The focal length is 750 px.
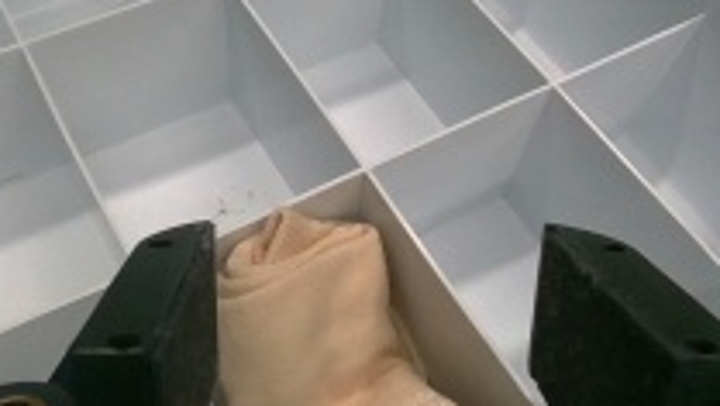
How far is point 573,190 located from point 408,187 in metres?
0.050

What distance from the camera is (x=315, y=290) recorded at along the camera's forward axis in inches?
6.70

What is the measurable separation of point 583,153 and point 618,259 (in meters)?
0.124

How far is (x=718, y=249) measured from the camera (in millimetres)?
251

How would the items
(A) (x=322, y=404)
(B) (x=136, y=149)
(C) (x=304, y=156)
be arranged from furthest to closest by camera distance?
(B) (x=136, y=149) → (C) (x=304, y=156) → (A) (x=322, y=404)

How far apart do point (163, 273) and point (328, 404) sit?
0.098 m

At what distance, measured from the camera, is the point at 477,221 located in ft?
0.815

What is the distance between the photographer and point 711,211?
0.254 meters

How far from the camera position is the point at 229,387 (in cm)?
16.4

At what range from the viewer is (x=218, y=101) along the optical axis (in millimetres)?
262

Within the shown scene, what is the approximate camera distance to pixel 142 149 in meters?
0.251

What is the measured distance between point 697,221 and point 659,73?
52 millimetres

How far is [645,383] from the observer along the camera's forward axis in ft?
0.251

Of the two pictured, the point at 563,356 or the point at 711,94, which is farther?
the point at 711,94

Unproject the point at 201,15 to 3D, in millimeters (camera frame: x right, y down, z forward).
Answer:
(-48, -57, 226)

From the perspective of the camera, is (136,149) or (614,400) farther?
(136,149)

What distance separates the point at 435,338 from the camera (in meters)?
0.187

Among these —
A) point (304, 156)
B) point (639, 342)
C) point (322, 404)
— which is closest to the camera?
point (639, 342)

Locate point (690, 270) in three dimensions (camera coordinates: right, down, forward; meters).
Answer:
(0.082, 0.017, 0.193)

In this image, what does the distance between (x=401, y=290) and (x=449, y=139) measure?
0.138 ft

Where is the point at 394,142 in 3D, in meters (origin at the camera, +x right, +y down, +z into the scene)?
(0.011, -0.021, 0.263)

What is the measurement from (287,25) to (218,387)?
5.24 inches
